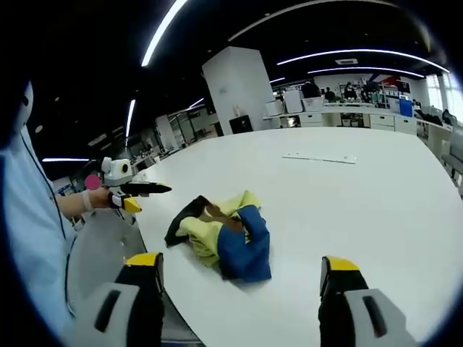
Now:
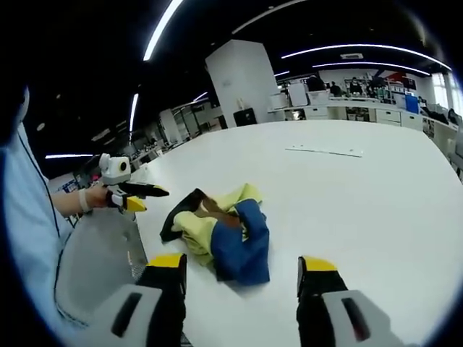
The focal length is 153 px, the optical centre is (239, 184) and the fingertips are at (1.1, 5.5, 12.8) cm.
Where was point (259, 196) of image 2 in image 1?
[258, 203]
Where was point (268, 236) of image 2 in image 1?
[268, 238]
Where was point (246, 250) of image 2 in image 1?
[249, 251]
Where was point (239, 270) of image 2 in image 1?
[243, 269]
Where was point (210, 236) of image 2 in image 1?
[216, 238]
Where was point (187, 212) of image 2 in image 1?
[192, 217]
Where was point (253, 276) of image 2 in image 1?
[256, 274]
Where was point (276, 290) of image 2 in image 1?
[277, 287]
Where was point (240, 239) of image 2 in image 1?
[243, 241]
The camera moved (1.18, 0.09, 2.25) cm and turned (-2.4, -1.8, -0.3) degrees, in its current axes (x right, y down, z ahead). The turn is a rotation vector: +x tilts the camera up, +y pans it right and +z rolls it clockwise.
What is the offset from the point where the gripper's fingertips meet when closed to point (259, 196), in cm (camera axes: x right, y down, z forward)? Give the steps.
Match in image 1: (258, 203)
Lens distortion: small
With the camera's turn undone = (258, 203) rotated by (2.4, 1.8, 0.3) degrees = (263, 197)
Parallax in x = 263 − 259 = 4 px, too small to triangulate
Depth ≈ 33.0 cm
Right of the camera = (x − centre x) × depth / focal length = (259 − 239) × 33.0 / 153 = 4.3 cm
Down from the camera = (y − centre y) × depth / focal length = (196 − 184) × 33.0 / 153 = 2.6 cm
From the fingertips = (right, down, depth) − fingertips = (4.3, 2.6, 33.0) − (1.1, 5.5, 12.8) = (3.2, -2.9, 20.2) cm
Between the fingers? no
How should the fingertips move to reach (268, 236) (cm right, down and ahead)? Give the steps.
Match in image 1: (268, 238)
Lens distortion: small
With the camera's turn undone = (268, 238) rotated by (2.4, 1.8, 0.3) degrees = (272, 231)
Parallax in y = 231 − 236 = -5 px, too small to triangulate
Depth ≈ 21.1 cm
Right of the camera ≈ 4.1 cm
Down from the camera ≈ 7.4 cm
From the fingertips = (right, down, depth) − fingertips = (4.1, 7.4, 21.1) − (1.1, 5.5, 12.8) = (3.0, 1.9, 8.3) cm
Between the fingers? no
